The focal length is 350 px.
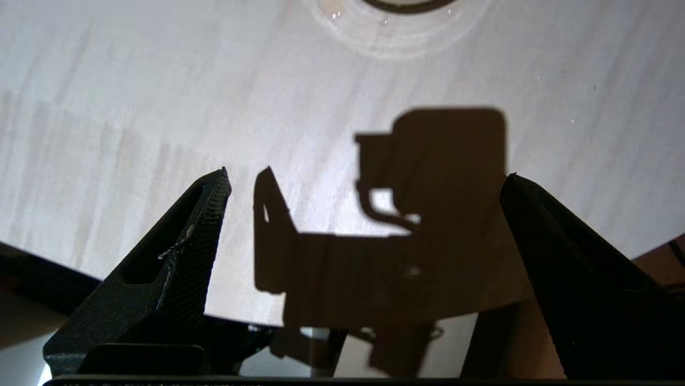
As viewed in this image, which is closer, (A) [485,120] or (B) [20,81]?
(A) [485,120]

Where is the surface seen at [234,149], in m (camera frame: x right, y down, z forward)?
(-0.053, -0.022, 0.165)

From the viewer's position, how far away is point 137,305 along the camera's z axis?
2.75 inches

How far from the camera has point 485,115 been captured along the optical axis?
0.487 feet

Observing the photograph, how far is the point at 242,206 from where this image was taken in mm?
165

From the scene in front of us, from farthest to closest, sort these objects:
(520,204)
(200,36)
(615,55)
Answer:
(200,36) > (615,55) > (520,204)

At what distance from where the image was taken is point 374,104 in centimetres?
15.5

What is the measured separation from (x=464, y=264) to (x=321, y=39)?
121mm

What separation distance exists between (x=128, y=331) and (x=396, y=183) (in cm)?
11.5

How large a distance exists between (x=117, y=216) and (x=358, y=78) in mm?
139

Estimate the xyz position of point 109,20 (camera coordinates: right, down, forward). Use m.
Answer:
(-0.119, -0.089, 0.171)

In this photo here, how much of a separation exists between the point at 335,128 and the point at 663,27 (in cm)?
14.0

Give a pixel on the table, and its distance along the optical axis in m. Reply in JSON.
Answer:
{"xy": [106, 108], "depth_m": 0.173}

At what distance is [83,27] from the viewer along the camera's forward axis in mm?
173

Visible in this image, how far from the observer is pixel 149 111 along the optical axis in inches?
6.70

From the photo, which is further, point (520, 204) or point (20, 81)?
point (20, 81)

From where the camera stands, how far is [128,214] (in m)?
0.17

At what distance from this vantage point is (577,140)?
0.469 ft
